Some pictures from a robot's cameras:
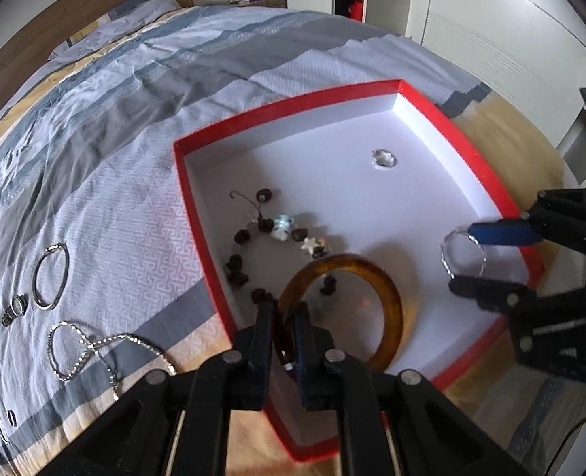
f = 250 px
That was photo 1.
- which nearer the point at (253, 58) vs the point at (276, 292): the point at (276, 292)
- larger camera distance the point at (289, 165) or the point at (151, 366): the point at (289, 165)
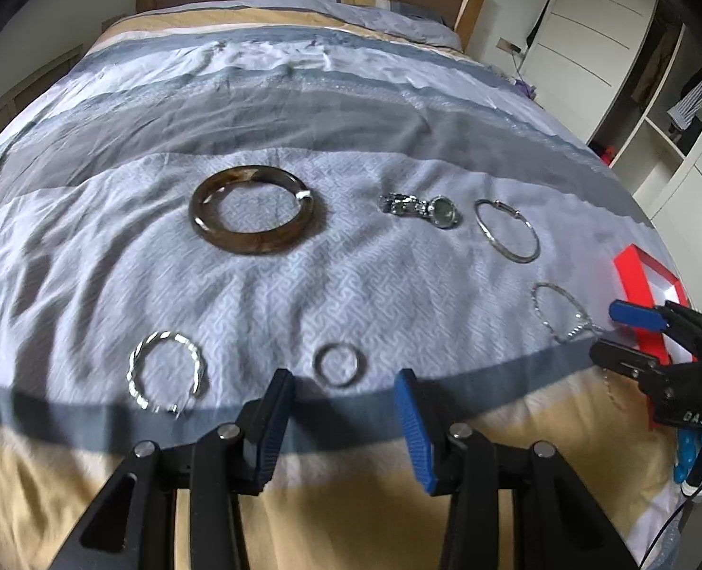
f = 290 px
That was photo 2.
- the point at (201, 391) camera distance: 104 millimetres
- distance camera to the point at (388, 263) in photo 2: 161 millimetres
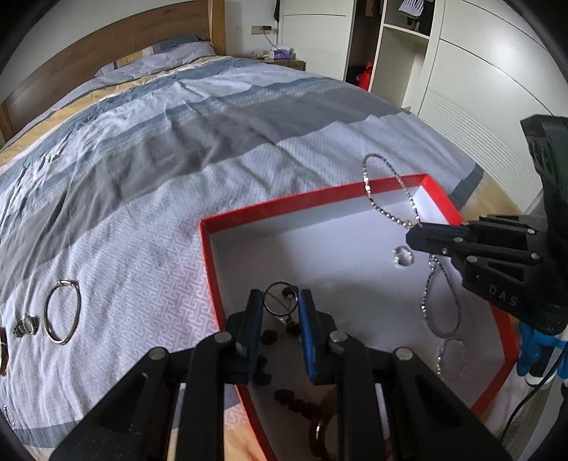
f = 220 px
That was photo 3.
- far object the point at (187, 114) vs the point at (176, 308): the point at (187, 114)
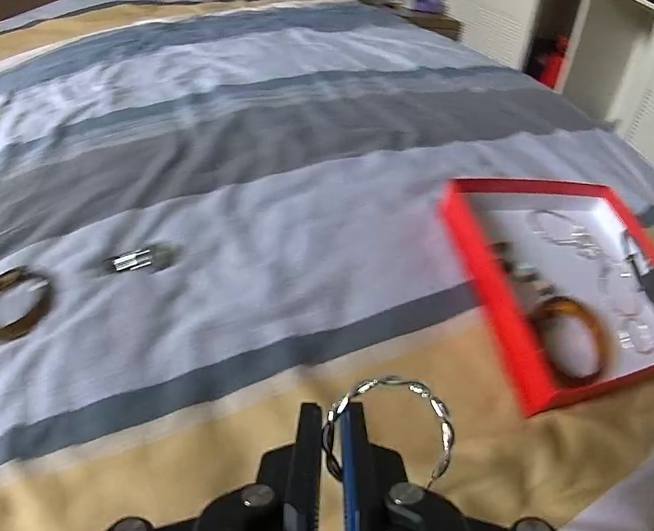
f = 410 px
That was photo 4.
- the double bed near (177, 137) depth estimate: 443 millimetres
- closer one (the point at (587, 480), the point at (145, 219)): the point at (587, 480)
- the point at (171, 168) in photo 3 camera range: 216 millimetres
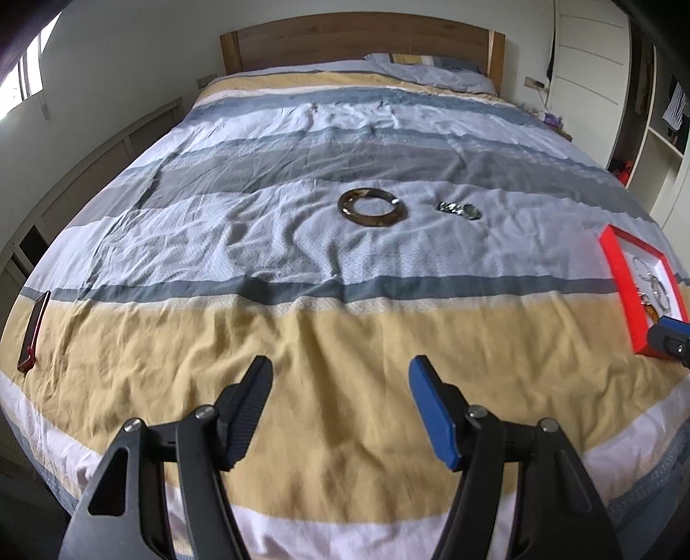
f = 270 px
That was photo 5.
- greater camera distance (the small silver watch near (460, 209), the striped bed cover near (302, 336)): the small silver watch
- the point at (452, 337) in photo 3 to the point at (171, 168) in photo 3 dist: 322 millimetres
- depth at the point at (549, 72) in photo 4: 1374 millimetres
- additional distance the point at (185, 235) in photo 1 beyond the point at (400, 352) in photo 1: 34 millimetres
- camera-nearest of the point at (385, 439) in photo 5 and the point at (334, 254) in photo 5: the point at (385, 439) in photo 5
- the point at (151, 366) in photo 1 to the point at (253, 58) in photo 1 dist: 371 millimetres
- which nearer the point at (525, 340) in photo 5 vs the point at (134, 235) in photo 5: the point at (525, 340) in photo 5
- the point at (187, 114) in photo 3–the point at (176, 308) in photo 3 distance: 340 millimetres
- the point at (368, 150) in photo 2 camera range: 226 millimetres
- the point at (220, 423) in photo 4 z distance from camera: 219 millimetres
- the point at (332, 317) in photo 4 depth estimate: 280 millimetres
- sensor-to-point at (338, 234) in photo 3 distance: 173 millimetres
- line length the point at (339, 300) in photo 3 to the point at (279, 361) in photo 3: 59 millimetres
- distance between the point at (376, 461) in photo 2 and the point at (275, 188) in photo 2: 165 millimetres
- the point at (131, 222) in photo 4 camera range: 334 millimetres
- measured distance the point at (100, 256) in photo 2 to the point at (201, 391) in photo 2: 105 millimetres
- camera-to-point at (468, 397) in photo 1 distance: 104 millimetres
